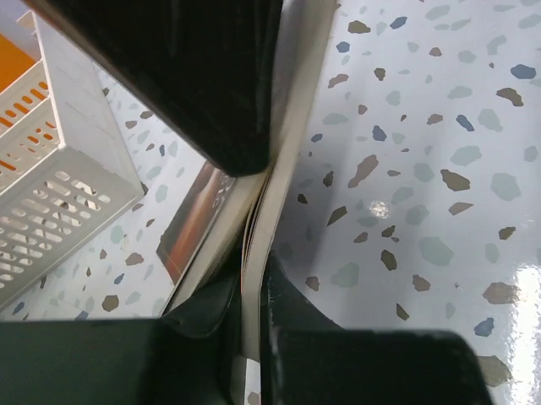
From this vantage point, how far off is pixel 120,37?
About 61mm.

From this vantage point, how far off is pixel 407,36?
About 281mm.

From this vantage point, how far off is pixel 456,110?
About 234mm.

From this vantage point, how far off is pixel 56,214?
About 313mm.

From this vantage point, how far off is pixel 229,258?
About 121mm.

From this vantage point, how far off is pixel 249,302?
About 102mm.

